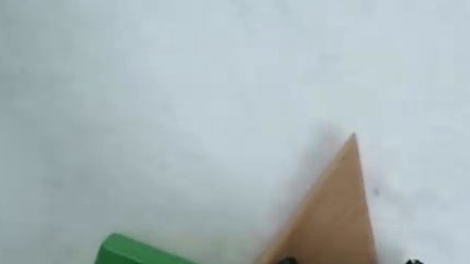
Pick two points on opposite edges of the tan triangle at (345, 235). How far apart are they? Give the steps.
Real size ≈ 2.6 cm
Edge pixels: (302, 203), (376, 259)
Size in the image = √((376 - 302)² + (259 - 203)²) = 93 px
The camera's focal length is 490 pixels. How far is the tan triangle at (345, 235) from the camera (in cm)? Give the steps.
Distance from the camera = focal length × real size / size in the image = 490 × 2.6 / 93 = 13.7 cm
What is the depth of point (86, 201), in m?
0.141
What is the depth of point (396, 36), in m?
0.122
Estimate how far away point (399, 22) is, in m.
0.121
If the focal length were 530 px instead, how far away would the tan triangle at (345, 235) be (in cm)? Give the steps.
Distance from the camera = focal length × real size / size in the image = 530 × 2.6 / 93 = 14.8 cm
